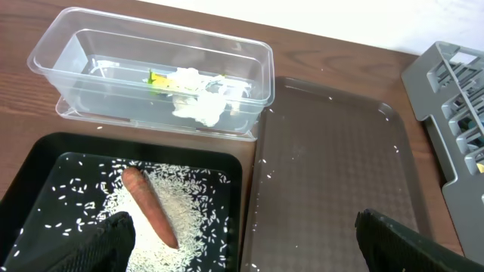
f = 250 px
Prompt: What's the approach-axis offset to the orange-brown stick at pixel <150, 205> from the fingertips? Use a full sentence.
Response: The forward offset of the orange-brown stick at pixel <150, 205> from the gripper's fingertips along the approach axis is 169 mm.

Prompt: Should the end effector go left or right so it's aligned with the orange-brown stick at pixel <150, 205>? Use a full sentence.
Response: For alignment with the orange-brown stick at pixel <150, 205>, the direction of travel is left.

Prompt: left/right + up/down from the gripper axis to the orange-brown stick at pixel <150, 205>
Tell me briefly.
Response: Move 118 mm left and 143 mm down.

